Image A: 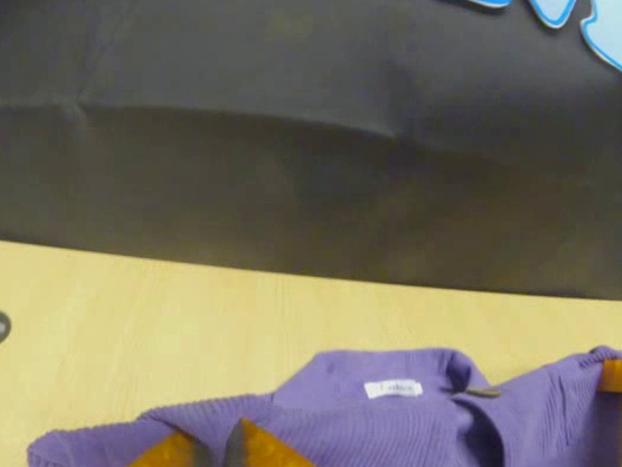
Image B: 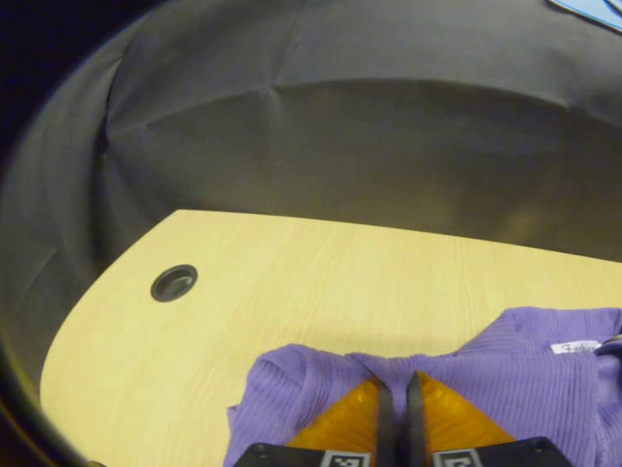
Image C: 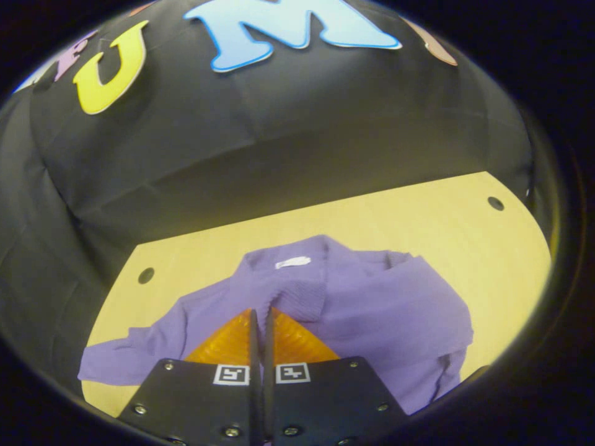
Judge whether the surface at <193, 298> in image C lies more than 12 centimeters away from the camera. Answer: Yes
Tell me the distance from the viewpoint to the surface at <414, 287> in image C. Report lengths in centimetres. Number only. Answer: 19.2
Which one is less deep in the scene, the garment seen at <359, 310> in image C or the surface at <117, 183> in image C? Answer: garment seen at <359, 310> in image C
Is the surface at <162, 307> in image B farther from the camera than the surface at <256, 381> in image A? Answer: No
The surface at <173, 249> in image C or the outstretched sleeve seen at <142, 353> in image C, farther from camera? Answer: surface at <173, 249> in image C
